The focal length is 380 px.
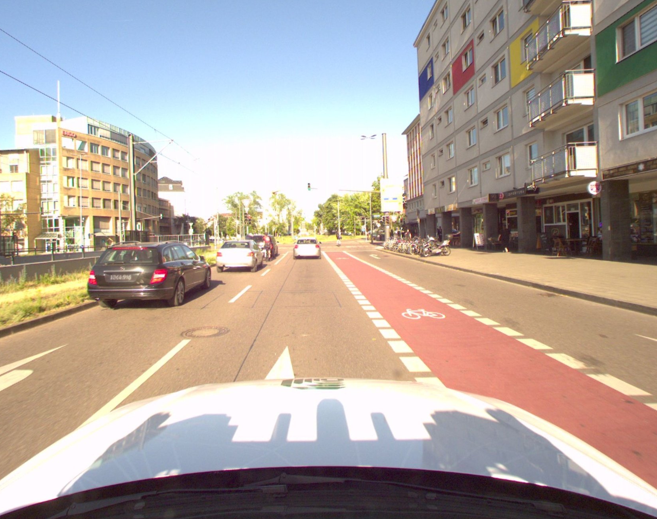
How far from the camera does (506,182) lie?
22.9 meters

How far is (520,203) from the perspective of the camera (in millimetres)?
21821

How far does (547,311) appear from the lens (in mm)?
7877

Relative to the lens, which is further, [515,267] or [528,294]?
[515,267]

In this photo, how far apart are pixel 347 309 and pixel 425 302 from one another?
6.47 feet

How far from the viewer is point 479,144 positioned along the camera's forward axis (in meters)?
26.2

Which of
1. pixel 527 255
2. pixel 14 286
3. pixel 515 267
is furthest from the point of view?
pixel 527 255

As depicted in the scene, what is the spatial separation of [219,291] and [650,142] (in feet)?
48.3

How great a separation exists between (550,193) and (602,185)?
5.80 metres

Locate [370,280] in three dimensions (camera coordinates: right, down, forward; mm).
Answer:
(1366, 649, 13076)

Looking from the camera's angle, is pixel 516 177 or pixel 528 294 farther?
pixel 516 177

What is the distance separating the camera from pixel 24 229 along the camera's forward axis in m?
68.8

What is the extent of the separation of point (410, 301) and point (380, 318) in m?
1.97

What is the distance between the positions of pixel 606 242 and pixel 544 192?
485 cm

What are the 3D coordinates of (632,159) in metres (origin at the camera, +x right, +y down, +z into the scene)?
(10.65, -3.50, 13.97)

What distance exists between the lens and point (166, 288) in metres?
7.83

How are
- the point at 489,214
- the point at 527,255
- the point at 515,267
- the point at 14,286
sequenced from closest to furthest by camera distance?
the point at 14,286, the point at 515,267, the point at 527,255, the point at 489,214

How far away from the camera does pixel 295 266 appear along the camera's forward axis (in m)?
19.5

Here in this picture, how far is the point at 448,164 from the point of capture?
106 ft

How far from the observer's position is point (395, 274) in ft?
48.4

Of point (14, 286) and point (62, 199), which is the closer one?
point (14, 286)

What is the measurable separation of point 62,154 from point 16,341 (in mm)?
75784

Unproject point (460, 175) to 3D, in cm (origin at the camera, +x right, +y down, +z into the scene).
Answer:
(1008, -648, 2996)
